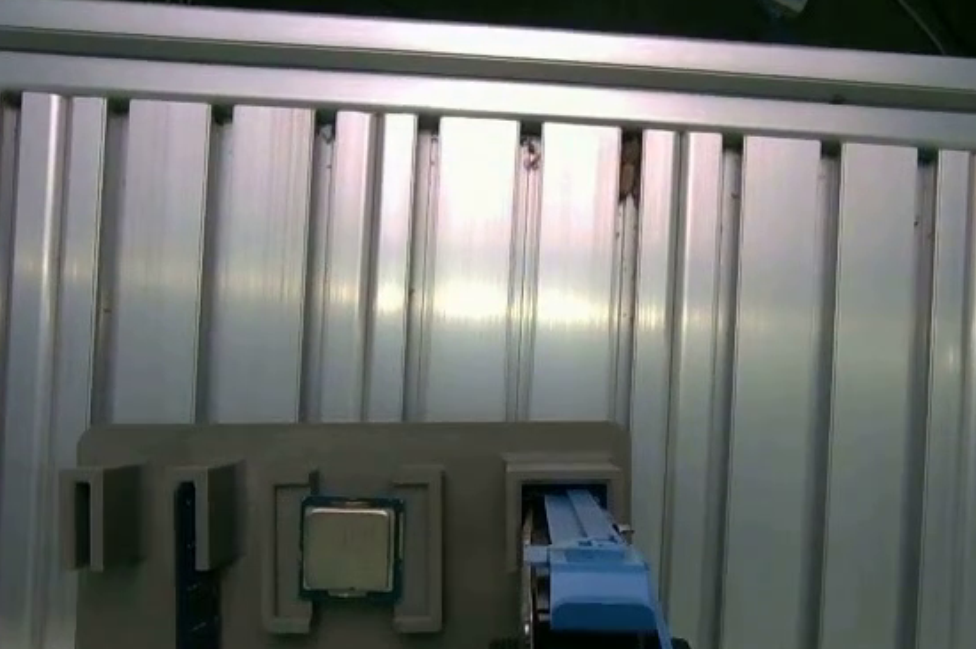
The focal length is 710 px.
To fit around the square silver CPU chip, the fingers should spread 0.034 m.
